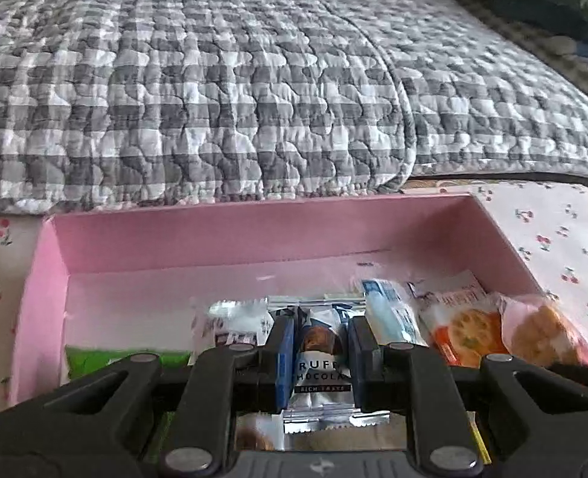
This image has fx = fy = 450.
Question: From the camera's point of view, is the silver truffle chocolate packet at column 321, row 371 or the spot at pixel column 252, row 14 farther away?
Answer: The more distant is the spot at pixel column 252, row 14.

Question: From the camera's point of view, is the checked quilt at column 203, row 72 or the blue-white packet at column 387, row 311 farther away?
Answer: The more distant is the checked quilt.

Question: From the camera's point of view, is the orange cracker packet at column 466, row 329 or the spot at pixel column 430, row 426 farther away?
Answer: The more distant is the orange cracker packet at column 466, row 329.

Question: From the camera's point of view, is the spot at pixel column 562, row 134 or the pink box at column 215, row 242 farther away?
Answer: The more distant is the spot at pixel column 562, row 134.

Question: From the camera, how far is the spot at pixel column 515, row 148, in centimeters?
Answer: About 33.6 centimeters.

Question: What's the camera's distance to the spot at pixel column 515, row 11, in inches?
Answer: The depth is 24.8 inches.

